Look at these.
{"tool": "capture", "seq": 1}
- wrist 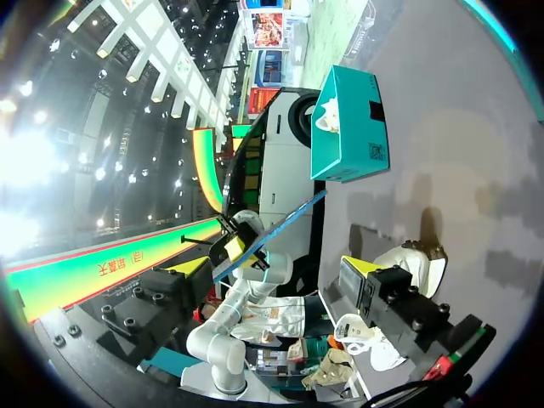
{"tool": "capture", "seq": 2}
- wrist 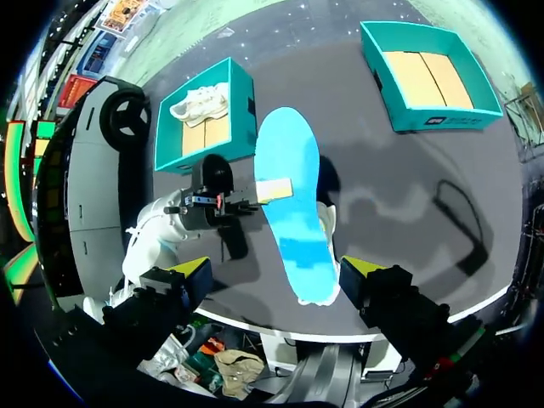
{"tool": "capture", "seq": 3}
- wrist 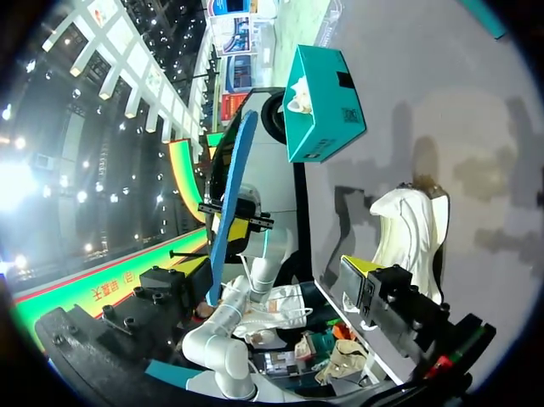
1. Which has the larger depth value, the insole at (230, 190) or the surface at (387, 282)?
The insole at (230, 190)
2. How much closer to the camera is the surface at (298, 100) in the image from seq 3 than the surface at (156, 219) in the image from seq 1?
4.87 m
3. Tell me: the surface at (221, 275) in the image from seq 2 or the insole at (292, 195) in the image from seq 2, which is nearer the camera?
The insole at (292, 195) in the image from seq 2
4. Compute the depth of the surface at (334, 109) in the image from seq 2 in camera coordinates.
0.44 m
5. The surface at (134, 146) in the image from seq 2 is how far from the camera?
1.97 m
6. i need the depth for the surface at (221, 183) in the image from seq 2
0.27 m
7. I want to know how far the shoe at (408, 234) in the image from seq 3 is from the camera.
0.18 m
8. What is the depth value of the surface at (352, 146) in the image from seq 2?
0.43 m
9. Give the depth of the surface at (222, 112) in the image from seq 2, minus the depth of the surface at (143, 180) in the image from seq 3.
-4.66 m
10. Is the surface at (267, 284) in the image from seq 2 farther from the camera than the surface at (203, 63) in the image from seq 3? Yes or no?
No
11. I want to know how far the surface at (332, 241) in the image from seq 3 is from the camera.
0.67 m
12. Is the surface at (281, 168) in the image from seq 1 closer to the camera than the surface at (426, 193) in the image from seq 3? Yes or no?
No
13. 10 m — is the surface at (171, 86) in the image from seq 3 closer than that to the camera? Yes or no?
Yes
